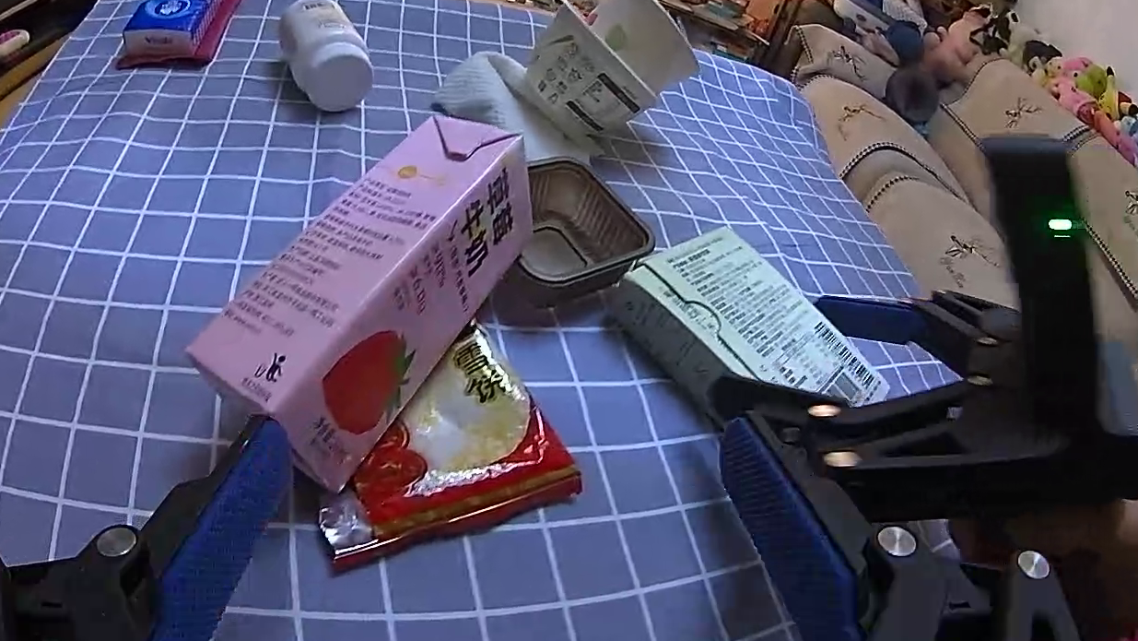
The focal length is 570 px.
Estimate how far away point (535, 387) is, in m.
0.206
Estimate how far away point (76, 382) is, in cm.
15.5
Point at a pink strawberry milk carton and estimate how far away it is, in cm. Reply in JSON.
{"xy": [342, 326], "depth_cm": 13.7}
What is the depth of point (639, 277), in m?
0.220
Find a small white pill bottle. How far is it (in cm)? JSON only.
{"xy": [321, 44], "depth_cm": 28.7}
